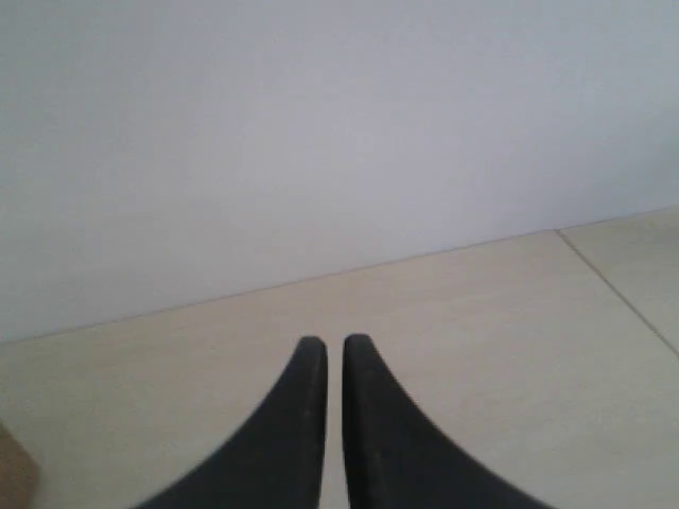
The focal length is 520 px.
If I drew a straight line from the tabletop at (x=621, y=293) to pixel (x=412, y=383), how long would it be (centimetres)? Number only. 31.1
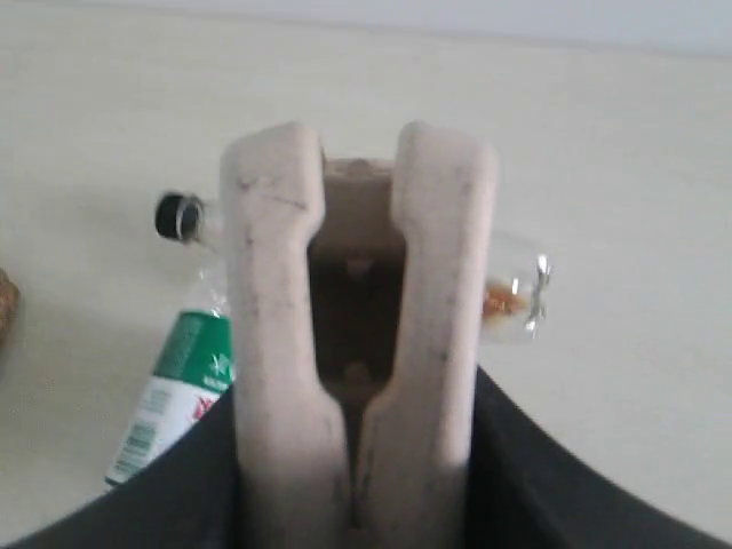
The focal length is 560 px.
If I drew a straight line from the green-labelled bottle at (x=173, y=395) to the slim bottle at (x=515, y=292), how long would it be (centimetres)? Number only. 21.3
